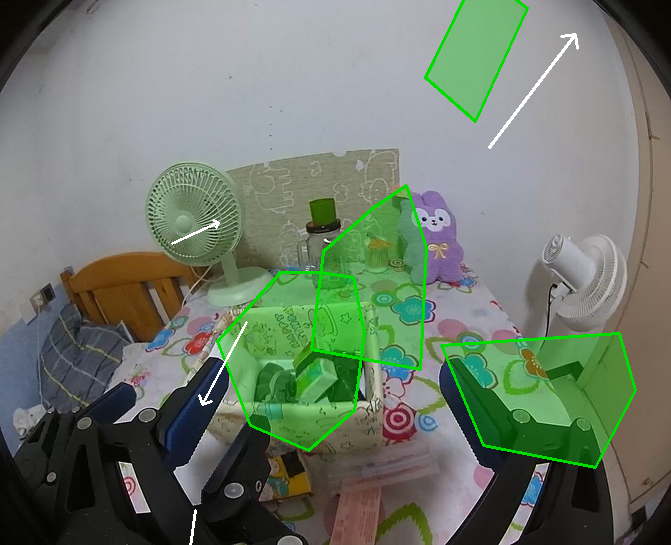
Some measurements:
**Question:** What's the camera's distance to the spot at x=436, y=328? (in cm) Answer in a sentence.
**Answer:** That's 39.9 centimeters.

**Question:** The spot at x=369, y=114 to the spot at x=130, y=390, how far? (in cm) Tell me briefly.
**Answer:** About 63.6 centimeters.

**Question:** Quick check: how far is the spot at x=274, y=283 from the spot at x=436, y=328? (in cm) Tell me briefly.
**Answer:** About 38.6 centimeters.

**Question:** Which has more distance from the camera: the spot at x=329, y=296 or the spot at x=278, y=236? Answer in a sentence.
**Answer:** It's the spot at x=278, y=236.

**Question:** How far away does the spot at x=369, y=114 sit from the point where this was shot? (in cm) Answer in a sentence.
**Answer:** It's 49.6 centimeters away.

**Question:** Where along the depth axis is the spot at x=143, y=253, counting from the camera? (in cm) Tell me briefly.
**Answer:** Depth: 66.7 centimeters.

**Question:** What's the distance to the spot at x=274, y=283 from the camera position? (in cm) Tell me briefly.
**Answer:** Close to 61.4 centimeters.

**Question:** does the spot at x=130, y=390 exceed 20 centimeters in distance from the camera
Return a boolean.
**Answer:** false

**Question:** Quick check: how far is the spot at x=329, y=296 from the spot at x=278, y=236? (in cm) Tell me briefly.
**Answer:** About 23.9 centimeters.

